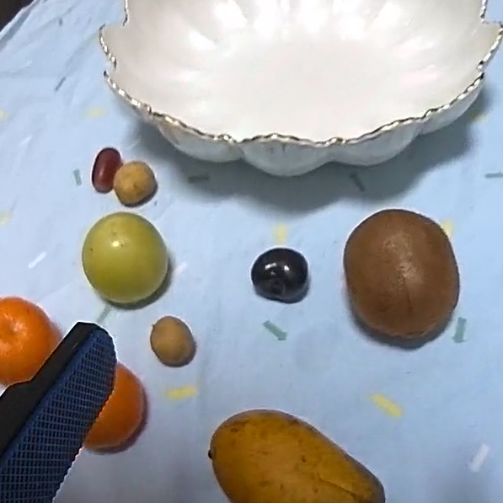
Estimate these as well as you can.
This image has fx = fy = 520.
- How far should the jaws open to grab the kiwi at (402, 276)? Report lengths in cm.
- Somewhere near 5.4 cm.
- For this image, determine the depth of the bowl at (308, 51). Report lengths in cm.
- About 41.8 cm.
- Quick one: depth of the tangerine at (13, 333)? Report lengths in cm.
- I'd estimate 21.1 cm.
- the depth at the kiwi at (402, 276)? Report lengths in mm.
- Depth: 228 mm.
